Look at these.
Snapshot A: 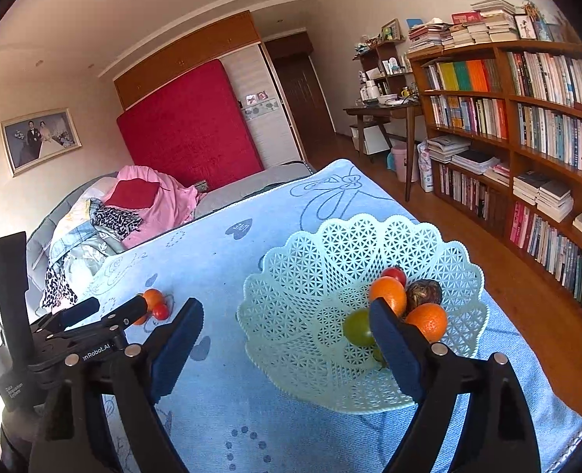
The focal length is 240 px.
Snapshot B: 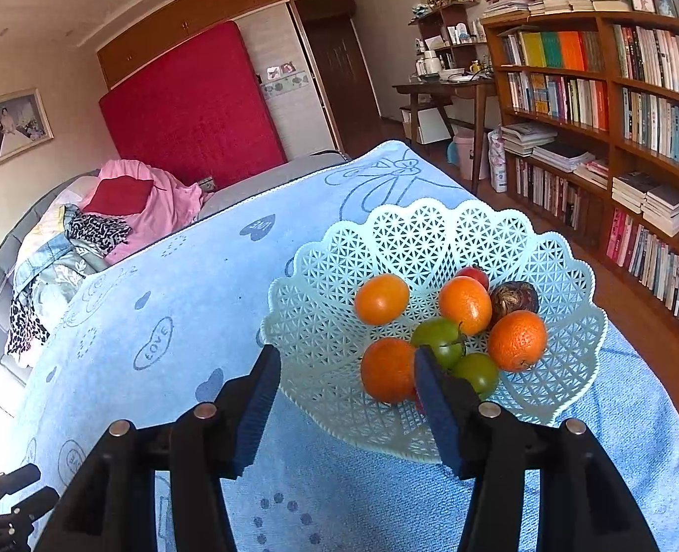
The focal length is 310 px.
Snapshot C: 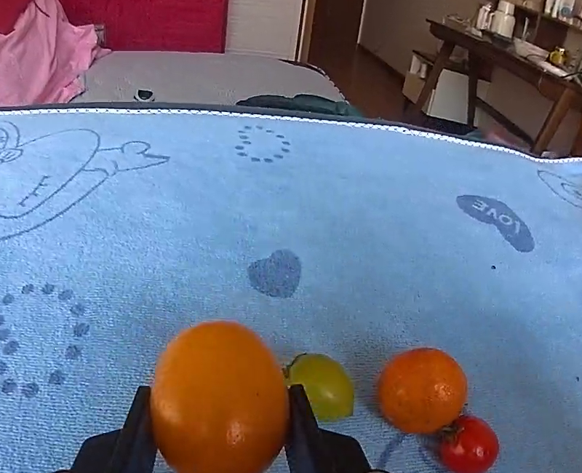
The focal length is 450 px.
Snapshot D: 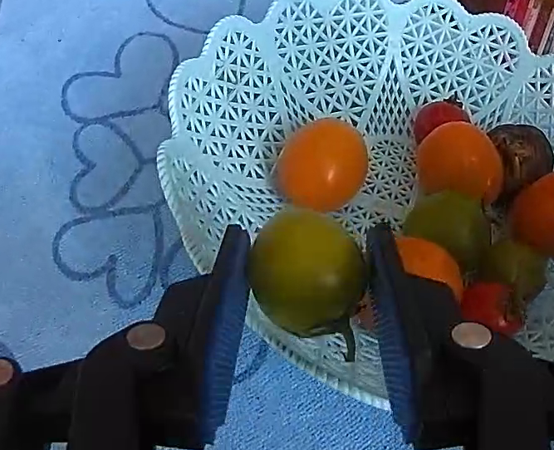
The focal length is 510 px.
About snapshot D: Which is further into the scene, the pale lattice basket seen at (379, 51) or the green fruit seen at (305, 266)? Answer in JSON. {"answer": "pale lattice basket"}
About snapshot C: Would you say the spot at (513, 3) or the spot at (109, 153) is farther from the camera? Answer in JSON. {"answer": "spot at (513, 3)"}
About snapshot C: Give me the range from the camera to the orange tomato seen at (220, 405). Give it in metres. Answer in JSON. {"answer_m": 0.09}
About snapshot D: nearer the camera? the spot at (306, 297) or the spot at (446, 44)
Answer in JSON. {"answer": "spot at (306, 297)"}
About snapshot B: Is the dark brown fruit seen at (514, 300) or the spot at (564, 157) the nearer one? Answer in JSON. {"answer": "dark brown fruit seen at (514, 300)"}
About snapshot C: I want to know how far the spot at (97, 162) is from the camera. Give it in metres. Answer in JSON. {"answer_m": 0.30}
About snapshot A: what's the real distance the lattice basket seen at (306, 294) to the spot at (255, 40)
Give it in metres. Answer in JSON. {"answer_m": 3.68}
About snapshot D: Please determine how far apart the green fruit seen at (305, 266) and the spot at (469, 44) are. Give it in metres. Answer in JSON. {"answer_m": 0.19}
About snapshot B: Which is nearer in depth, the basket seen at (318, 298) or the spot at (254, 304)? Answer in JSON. {"answer": "basket seen at (318, 298)"}
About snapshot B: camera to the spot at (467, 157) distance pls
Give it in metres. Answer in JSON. {"answer_m": 1.96}
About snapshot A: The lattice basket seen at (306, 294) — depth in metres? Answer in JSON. {"answer_m": 0.25}
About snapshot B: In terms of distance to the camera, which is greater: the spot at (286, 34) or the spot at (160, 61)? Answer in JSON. {"answer": "spot at (286, 34)"}
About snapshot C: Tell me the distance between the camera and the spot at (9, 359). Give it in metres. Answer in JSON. {"answer_m": 0.16}
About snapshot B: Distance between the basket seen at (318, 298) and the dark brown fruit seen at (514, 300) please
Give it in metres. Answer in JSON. {"answer_m": 0.14}
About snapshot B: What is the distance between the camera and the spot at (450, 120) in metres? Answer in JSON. {"answer_m": 2.43}
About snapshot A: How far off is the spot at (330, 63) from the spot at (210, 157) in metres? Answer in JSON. {"answer_m": 2.73}
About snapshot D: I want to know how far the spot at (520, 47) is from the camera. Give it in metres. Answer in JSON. {"answer_m": 0.24}
